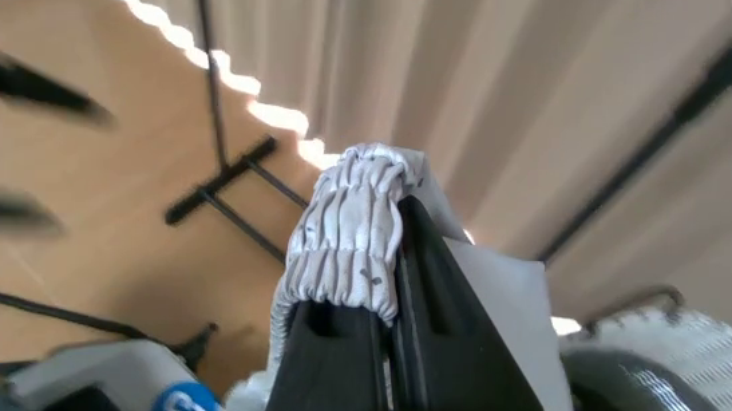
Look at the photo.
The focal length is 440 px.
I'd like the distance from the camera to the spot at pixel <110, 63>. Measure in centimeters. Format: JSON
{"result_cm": 130.6}
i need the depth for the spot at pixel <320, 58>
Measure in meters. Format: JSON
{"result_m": 1.044}
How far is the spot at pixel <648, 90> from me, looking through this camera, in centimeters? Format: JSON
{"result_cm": 69.3}
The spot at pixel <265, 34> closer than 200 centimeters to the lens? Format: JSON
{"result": true}
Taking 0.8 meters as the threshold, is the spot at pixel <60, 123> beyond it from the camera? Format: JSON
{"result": true}
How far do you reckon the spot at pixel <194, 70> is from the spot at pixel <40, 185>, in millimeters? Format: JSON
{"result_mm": 544}
